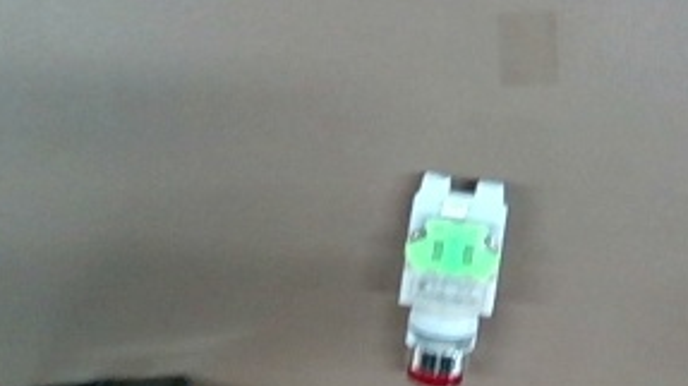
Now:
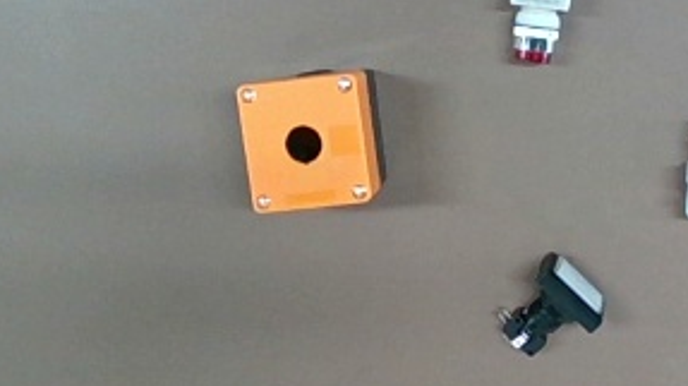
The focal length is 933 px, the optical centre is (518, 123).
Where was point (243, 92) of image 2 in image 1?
out of view
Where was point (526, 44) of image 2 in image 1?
[421, 362]
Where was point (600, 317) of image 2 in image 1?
out of view
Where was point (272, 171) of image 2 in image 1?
out of view
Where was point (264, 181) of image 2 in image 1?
out of view
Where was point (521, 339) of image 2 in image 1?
out of view
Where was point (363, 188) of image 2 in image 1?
out of view
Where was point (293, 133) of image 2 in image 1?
out of view
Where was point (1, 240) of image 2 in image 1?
out of view
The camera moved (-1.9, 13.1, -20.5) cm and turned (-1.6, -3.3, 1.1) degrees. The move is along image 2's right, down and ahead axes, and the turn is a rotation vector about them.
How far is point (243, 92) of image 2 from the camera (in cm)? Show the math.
Match in image 1: out of view, so can't triangulate
Depth ≈ 54.1 cm
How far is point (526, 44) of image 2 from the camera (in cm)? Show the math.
Match in image 1: (421, 362)
Lens distortion: small
With the camera's turn undone = (421, 362) rotated by (1.6, 3.3, -1.1) degrees = (480, 335)
Shift in y = 335 - 44 = 291 px
Pixels from centre = 335 - 123 = 212 px
Depth = (focal length × move down - pixels from centre × move ahead) / shift = (933 × 13.1 - 212 × (-20.5)) / 291 = (12222.3 - (-4346)) / 291 = 16568.3 / 291 = 56.9 cm
